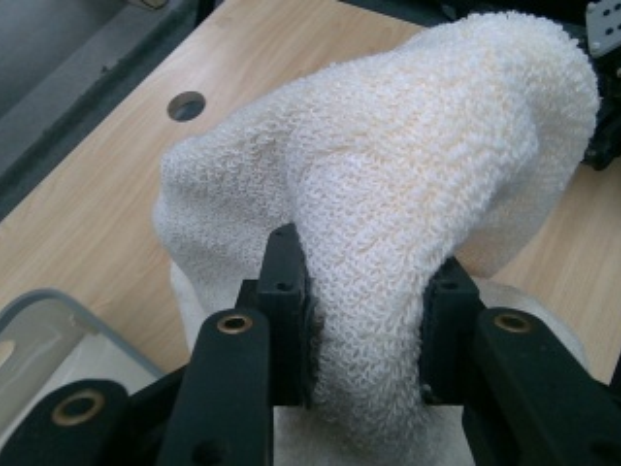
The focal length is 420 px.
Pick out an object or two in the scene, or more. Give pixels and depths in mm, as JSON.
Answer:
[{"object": "grey tray", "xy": [22, 321], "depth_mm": 335}]

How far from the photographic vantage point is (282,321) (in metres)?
0.077

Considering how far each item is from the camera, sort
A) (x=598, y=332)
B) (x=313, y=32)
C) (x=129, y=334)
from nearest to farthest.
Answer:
(x=598, y=332), (x=129, y=334), (x=313, y=32)

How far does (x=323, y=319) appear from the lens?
0.083m

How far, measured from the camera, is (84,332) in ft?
1.278

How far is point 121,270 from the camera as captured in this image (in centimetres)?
42.7

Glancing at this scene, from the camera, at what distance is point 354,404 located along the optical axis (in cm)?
8.2

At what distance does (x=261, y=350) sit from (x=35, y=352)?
38.3 cm

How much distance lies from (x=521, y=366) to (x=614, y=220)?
0.415 meters

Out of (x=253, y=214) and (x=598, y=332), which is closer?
(x=253, y=214)

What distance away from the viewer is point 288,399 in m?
0.080

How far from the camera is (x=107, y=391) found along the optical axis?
0.199ft

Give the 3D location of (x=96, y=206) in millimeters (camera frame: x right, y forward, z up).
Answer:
(-240, 468, 29)

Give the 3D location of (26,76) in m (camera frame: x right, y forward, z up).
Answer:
(-1.026, 1.499, 0.564)

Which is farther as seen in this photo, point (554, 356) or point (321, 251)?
point (321, 251)

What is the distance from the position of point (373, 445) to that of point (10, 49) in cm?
202.6

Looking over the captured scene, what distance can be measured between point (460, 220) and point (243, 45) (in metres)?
0.551

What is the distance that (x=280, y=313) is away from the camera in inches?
3.00
